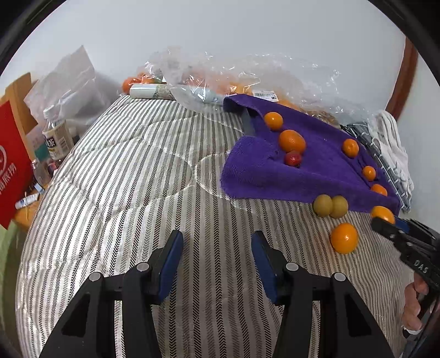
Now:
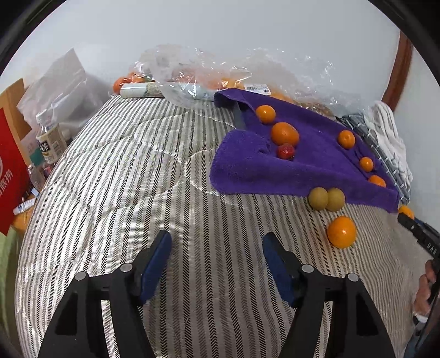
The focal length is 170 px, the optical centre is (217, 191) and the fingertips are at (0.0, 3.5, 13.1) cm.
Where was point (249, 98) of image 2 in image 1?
[257, 105]
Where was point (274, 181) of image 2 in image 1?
[282, 187]
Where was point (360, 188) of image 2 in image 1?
[362, 196]
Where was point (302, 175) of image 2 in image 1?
[308, 183]
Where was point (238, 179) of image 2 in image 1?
[248, 184]
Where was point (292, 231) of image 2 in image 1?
[297, 236]
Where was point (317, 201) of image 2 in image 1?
[321, 208]
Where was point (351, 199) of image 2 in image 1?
[354, 207]
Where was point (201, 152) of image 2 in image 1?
[211, 156]
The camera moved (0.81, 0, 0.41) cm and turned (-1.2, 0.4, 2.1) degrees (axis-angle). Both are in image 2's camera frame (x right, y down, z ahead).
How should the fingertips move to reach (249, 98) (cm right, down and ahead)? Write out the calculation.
Match in image 1: (257, 105)
Lens distortion: too large to triangulate
Depth by eye ~ 26.7 cm
Right of the camera ~ 5.7 cm
Down from the camera ~ -16.5 cm
Offset = (right, down, depth) - fingertips = (5.7, -16.5, 26.7) - (0.0, 3.5, 13.1) = (5.7, -20.0, 13.6) cm
Between the fingers? no
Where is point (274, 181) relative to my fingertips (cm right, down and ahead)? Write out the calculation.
Match in image 1: (282, 187)
Lens distortion: small
With the camera's turn undone = (282, 187) rotated by (1.2, -0.4, -2.1) degrees = (280, 181)
Disparity in x = 280 - 274 = 6 px, too small to triangulate
Depth by eye ~ 15.2 cm
Right of the camera ~ 5.4 cm
Down from the camera ~ -0.9 cm
Offset = (right, down, depth) - fingertips = (5.4, -0.9, 15.2) - (0.0, 3.5, 13.1) = (5.4, -4.4, 2.1) cm
Between the fingers? no
